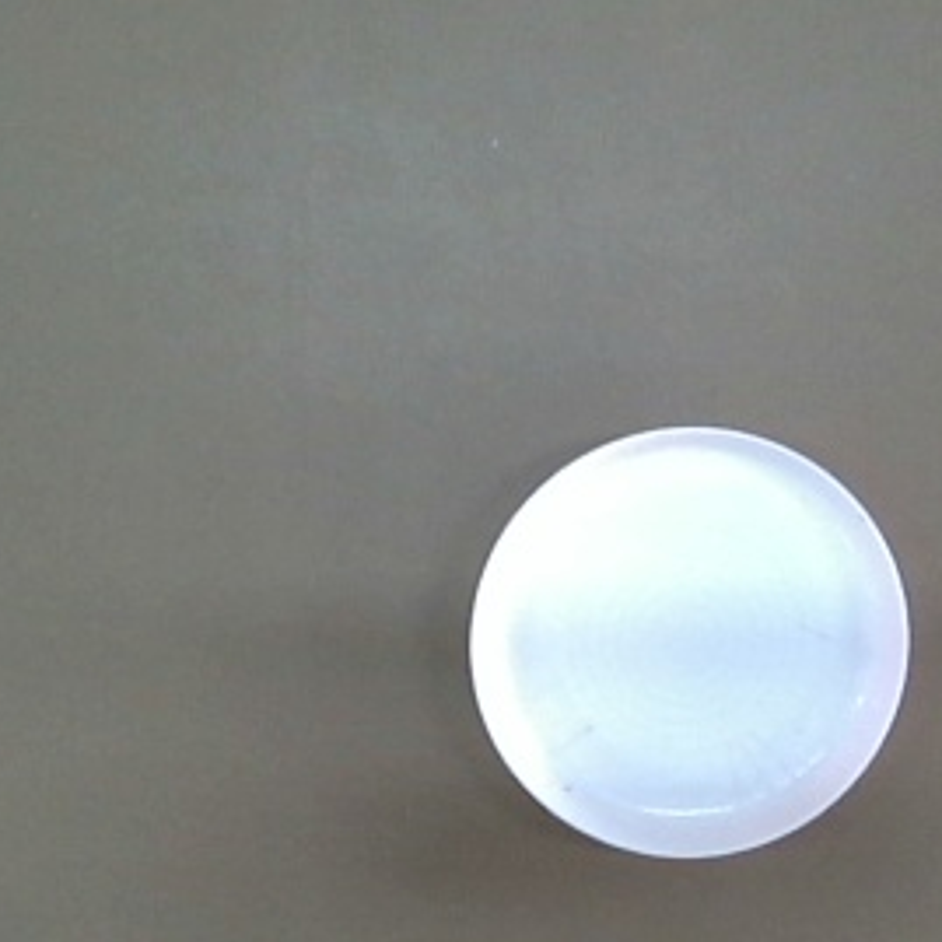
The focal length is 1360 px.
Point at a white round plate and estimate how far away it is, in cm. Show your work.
Pixel: (688, 642)
Edge pixels: (536, 795), (843, 488)
Size in pixels = √((843 − 536)² + (795 − 488)²) = 434 px
True size ≈ 18.5 cm
Distance = focal length × true size ÷ size in pixels = 1360 × 18.5 ÷ 434 = 58.0 cm
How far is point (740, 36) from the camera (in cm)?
55.4
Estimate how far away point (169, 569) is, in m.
0.59
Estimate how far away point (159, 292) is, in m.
0.57
